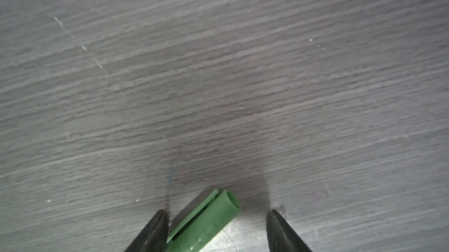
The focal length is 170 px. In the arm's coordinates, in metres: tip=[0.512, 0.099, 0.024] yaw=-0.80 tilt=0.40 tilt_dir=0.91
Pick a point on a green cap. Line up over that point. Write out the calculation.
Green cap: pixel (219, 208)
Going straight down, the gripper lands at: (216, 217)
Gap right in the image ≈ 0.002 m
Gap up in the image ≈ 0.006 m
Image right, in the arm's axes = (cos(yaw), sin(yaw)) = (cos(-0.80), sin(-0.80)) = (0.697, -0.717)
Image up, in the arm's axes = (-sin(yaw), cos(yaw)) = (0.717, 0.697)
Move = gap right * image right + gap up * image up = 0.002 * (0.697, -0.717) + 0.006 * (0.717, 0.697) = (0.006, 0.003) m
Goal = tip + move = (0.512, 0.099) + (0.006, 0.003) = (0.518, 0.102) m
Length of the move = sqrt(0.006^2 + 0.003^2) = 0.007 m
Lined up already (within 0.02 m)? 0.007 < 0.02, so yes
